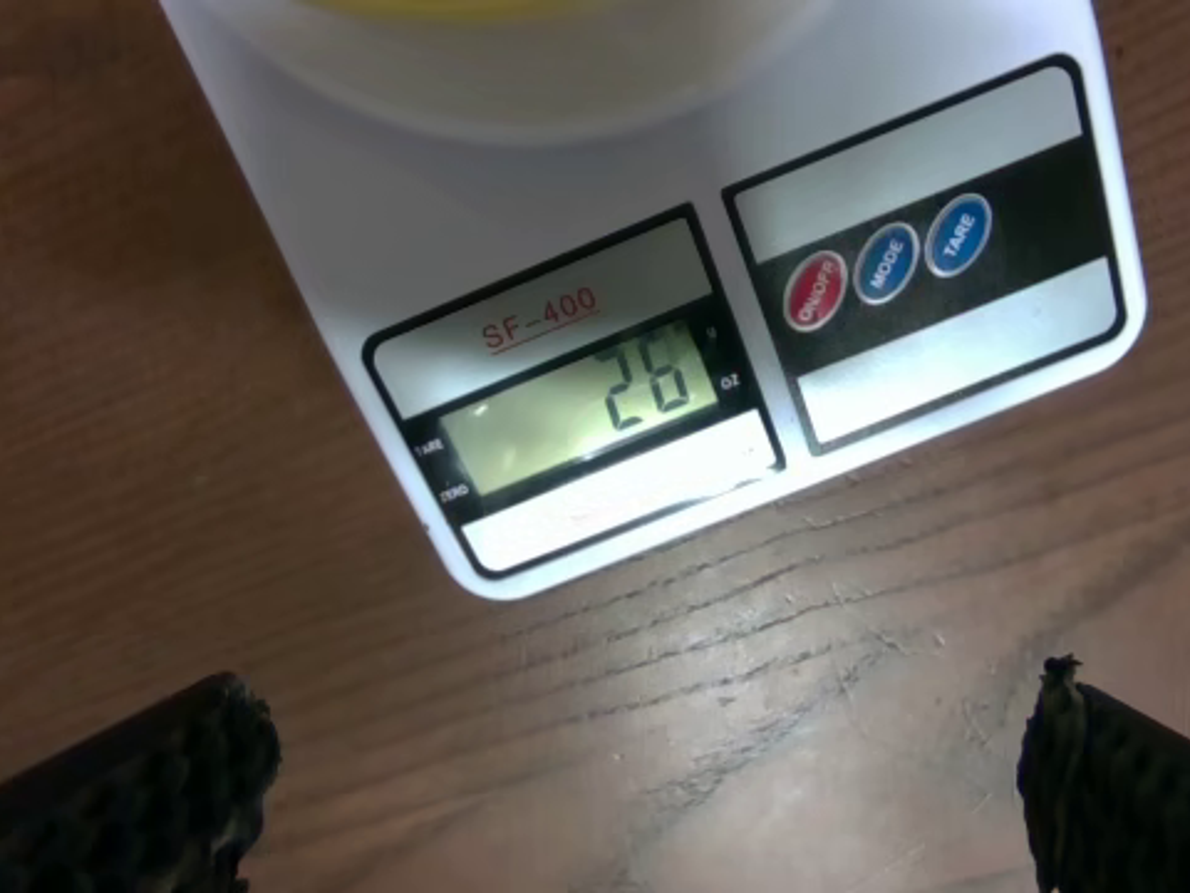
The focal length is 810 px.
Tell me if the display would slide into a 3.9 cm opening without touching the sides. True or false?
True.

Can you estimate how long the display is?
5.1 cm.

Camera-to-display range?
15.8 cm.

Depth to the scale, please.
15.1 cm.

